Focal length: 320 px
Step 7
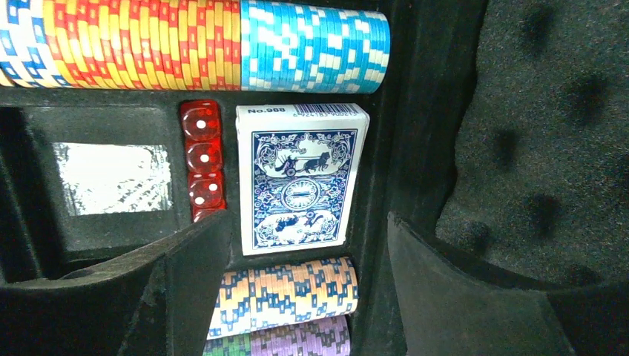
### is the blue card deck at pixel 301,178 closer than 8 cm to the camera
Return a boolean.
False

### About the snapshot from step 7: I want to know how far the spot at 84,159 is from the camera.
Estimated at 16.6 cm.

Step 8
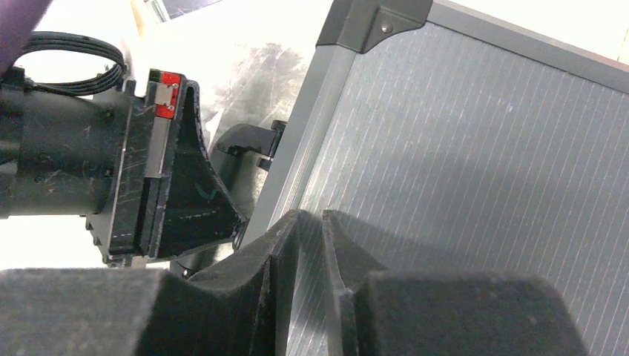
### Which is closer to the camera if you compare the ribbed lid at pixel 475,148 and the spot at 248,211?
The ribbed lid at pixel 475,148 is in front.

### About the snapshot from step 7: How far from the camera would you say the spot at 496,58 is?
It's 14.4 cm away.

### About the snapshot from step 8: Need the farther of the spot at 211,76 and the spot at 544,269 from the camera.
That would be the spot at 211,76.

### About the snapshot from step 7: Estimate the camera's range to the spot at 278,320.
19.5 cm.

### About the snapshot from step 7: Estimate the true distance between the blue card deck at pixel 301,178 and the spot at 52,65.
Just about 11.5 cm.

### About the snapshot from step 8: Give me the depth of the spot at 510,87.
I'd estimate 15.2 cm.

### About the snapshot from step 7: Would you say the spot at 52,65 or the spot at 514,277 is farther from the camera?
Farther: the spot at 52,65

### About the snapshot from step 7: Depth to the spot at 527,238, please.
14.8 cm from the camera.

